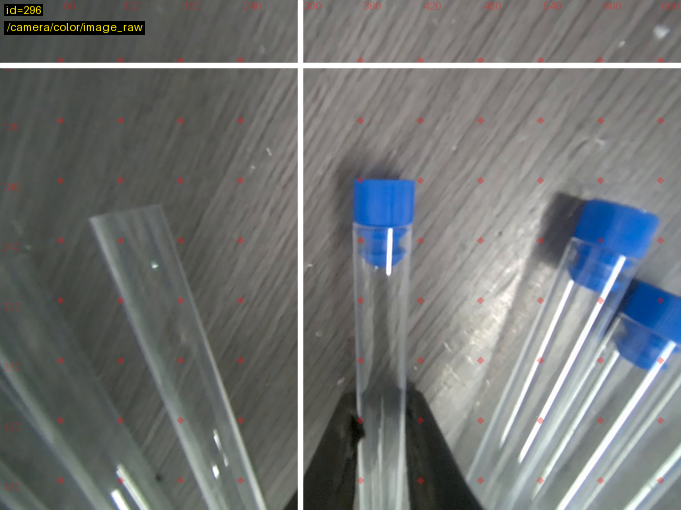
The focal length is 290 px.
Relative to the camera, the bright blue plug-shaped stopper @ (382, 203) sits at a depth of sixty-nine millimetres.
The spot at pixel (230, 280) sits ninety-two millimetres from the camera.
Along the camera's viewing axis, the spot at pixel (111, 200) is ninety millimetres out.
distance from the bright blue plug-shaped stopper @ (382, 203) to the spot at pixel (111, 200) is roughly seventy-eight millimetres
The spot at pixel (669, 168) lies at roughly sixty-seven millimetres from the camera.
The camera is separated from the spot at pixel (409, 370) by ninety-two millimetres.
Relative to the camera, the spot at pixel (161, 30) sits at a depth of seventy-seven millimetres.
